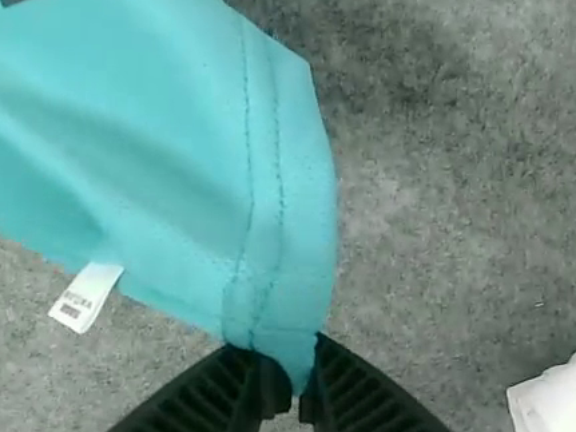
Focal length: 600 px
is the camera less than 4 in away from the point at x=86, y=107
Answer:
No.
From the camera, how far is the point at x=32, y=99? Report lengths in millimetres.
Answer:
149 mm.
